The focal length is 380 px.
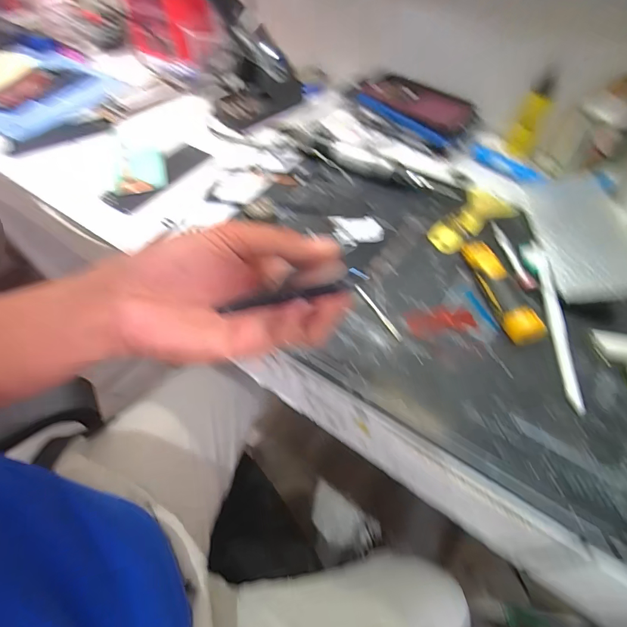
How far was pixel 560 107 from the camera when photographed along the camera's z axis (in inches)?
19.42

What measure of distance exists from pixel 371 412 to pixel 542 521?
14.8cm

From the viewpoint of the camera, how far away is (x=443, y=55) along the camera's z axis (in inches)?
22.78

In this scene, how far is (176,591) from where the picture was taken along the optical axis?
347 millimetres

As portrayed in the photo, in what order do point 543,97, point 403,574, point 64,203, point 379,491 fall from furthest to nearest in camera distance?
point 379,491, point 64,203, point 543,97, point 403,574

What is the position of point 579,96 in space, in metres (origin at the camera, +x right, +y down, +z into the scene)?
(0.331, -0.271, 0.471)

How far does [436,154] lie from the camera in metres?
0.559

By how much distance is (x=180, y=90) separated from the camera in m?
0.658

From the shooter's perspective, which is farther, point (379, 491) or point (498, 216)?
point (379, 491)

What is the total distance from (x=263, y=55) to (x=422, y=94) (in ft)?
0.802

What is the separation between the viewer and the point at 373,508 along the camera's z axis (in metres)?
1.015

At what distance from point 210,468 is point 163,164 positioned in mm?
449

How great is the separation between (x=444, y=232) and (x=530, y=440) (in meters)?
0.249

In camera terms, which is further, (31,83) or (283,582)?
(31,83)

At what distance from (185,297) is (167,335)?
2.3cm

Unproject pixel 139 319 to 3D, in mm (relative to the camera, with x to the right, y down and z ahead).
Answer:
(-93, 3, 202)

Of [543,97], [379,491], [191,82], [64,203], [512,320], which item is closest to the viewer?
[512,320]

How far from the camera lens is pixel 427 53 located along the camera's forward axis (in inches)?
23.27

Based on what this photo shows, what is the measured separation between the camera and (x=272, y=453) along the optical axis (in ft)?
3.626

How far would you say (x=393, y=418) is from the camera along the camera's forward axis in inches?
13.13

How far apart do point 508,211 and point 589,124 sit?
145 mm

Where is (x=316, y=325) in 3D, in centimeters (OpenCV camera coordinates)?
(0.2, 0.7, 22.0)
